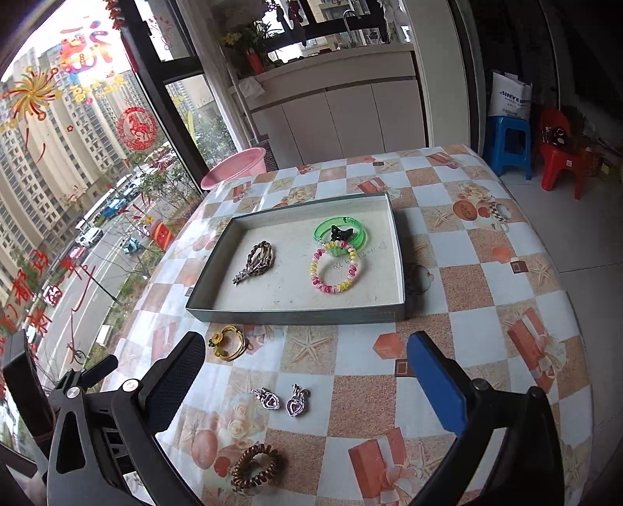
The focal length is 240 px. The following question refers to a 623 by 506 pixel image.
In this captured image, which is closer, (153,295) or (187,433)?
(187,433)

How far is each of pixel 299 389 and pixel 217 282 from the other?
0.753ft

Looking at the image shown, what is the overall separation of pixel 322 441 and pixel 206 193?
144.6 centimetres

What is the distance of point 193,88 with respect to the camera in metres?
1.108

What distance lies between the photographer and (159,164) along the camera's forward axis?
0.983m

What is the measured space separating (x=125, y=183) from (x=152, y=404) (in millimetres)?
1141

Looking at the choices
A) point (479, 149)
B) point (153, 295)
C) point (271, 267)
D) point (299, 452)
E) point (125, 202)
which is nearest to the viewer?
point (299, 452)

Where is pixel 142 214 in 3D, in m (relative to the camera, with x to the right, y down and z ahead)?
(-0.760, -0.241, 0.912)

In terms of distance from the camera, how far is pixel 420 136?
1260mm

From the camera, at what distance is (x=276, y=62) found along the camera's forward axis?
4.247 feet

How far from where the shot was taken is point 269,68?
1.211m

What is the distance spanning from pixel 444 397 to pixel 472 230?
0.314 meters

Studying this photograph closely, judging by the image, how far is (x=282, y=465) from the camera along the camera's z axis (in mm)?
174

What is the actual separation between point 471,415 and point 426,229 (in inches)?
12.48

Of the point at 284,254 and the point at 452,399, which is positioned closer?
the point at 452,399

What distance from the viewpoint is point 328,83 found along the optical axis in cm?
111.5

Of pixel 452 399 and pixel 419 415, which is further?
pixel 419 415

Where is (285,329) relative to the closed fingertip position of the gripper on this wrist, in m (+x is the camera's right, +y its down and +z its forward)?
(-0.025, 0.042, 0.157)

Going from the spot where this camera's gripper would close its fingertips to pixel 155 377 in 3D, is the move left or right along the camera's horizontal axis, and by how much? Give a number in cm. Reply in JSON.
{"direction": "left", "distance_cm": 5.7}

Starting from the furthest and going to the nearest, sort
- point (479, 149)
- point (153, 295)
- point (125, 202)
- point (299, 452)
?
point (479, 149), point (125, 202), point (153, 295), point (299, 452)

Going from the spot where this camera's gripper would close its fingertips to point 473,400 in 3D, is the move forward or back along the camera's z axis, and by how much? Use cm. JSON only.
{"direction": "back", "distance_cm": 7.3}

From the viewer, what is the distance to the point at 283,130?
1410mm

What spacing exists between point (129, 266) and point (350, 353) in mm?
1036

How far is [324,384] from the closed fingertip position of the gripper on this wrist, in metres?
0.131

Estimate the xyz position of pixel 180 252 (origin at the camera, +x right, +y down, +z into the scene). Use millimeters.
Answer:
(-271, -29, 473)

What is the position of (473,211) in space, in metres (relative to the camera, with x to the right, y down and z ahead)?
(0.271, -0.087, 0.309)

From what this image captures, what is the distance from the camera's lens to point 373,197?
0.366m
